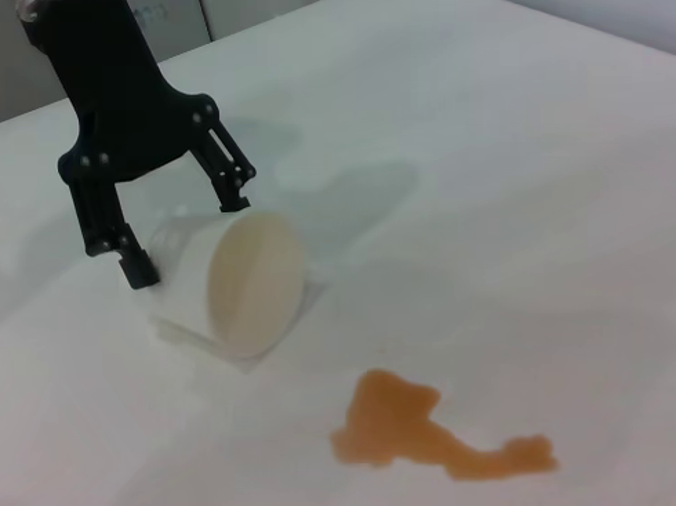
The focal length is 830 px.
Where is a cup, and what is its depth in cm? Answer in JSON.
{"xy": [244, 292], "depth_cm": 45.4}
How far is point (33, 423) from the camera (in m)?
0.42
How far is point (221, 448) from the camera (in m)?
0.38
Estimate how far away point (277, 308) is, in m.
0.46
